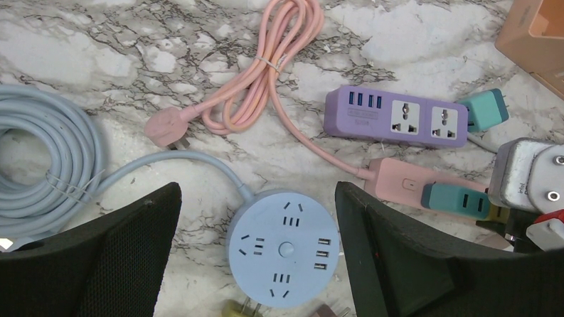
Would shifting the gripper slightly rightward, as seen by the camera, bring it nearer to the pink plug adapter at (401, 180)? Answer in JSON. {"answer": "yes"}
Which edge of the photo, right or left, is the pink plug adapter farther from? Answer in JSON. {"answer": "left"}
